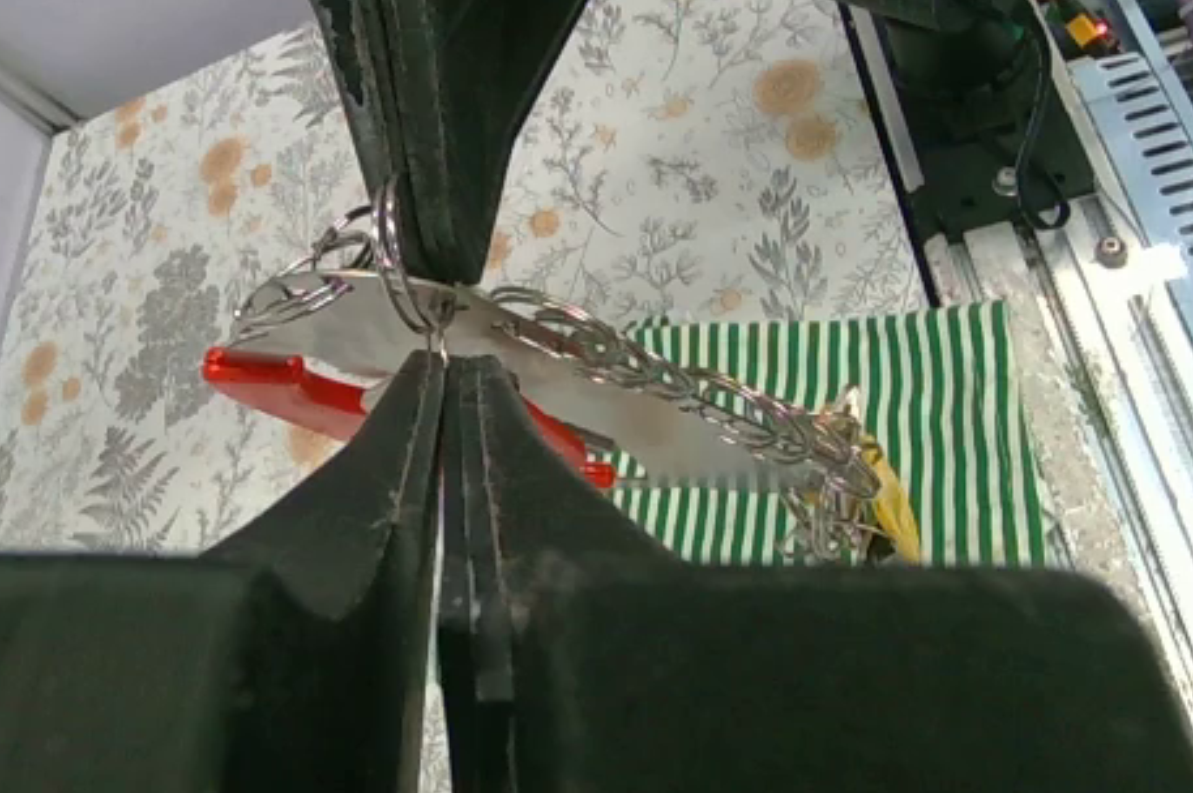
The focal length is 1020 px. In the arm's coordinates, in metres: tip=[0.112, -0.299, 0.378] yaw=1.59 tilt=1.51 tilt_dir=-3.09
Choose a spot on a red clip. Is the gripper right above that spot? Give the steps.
Red clip: pixel (278, 387)
Going straight down, the gripper lands at: (875, 751)
Error right in the image ~ -0.026 m
Error up in the image ~ 0.002 m
Image right, in the arm's axes = (cos(yaw), sin(yaw)) = (cos(1.59), sin(1.59)) = (-0.019, 1.000)
Image up, in the arm's axes = (-sin(yaw), cos(yaw)) = (-1.000, -0.019)
Move = error right * image right + error up * image up = -0.026 * (-0.019, 1.000) + 0.002 * (-1.000, -0.019) = (-0.002, -0.026) m
New position = tip + move = (0.112, -0.299) + (-0.002, -0.026) = (0.110, -0.325) m
Length of the move = sqrt((-0.002)**2 + (-0.026)**2) = 0.026 m
Lined up (within 0.02 m)? 0.026 >= 0.02, so no
